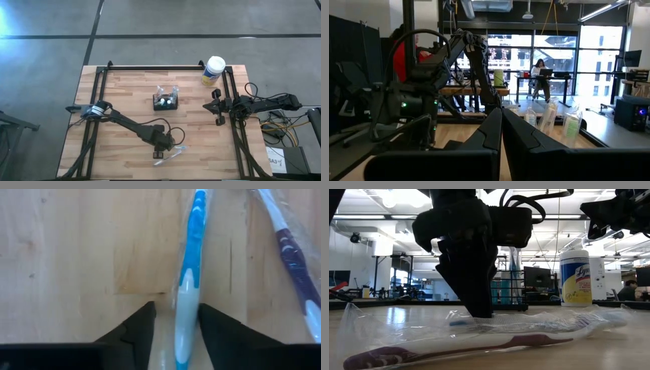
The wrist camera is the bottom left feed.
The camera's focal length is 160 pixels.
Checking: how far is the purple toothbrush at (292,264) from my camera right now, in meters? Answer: 0.09
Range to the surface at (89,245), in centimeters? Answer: 9
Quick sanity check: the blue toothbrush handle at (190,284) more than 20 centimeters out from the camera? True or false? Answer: false
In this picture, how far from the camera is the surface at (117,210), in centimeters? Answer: 9
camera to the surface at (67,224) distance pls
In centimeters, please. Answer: 9
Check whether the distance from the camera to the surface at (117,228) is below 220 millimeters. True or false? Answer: true
